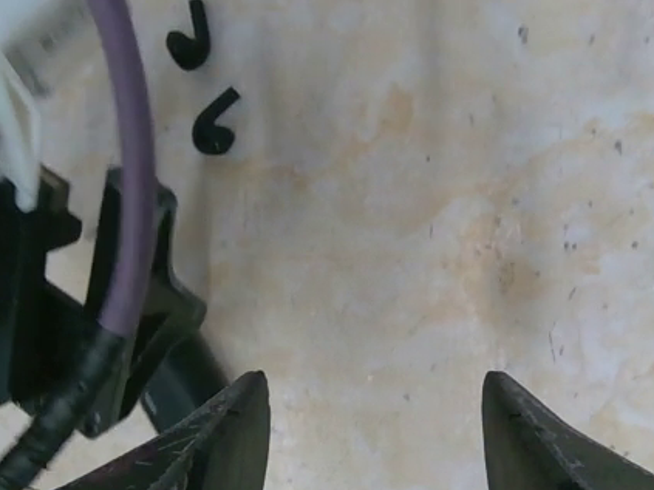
the spot at pixel [299, 115] camera distance: 0.296 m
the spot at pixel [588, 391] camera distance: 0.253 m
the spot at pixel [549, 10] camera distance: 0.251 m
the spot at pixel [206, 118] camera distance: 0.301 m
